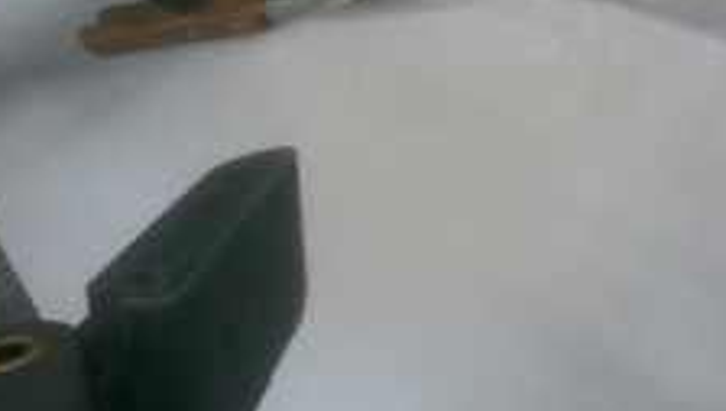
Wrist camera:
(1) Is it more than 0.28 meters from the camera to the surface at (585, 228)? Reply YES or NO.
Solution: NO
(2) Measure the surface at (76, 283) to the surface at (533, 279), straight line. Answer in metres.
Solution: approximately 0.159 meters
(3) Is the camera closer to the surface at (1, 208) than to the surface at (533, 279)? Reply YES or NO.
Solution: NO
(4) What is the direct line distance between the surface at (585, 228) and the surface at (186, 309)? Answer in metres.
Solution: approximately 0.149 meters
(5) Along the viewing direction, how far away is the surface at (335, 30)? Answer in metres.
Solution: approximately 0.310 meters
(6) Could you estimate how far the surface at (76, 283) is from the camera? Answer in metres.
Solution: approximately 0.262 meters
